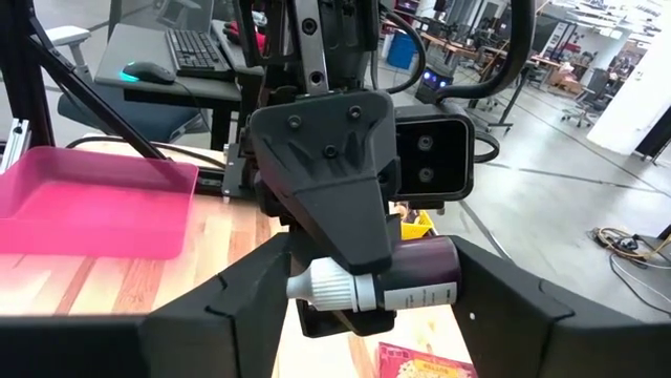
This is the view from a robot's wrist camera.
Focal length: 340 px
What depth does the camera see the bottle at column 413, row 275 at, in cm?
Approx. 8.9 centimetres

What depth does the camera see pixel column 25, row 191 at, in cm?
Approx. 52.7 centimetres

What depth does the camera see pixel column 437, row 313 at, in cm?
Approx. 57.3 centimetres

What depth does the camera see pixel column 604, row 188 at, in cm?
Approx. 408.7 centimetres

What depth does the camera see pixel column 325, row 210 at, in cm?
Approx. 10.5 centimetres

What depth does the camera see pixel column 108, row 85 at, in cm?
Approx. 83.0 centimetres

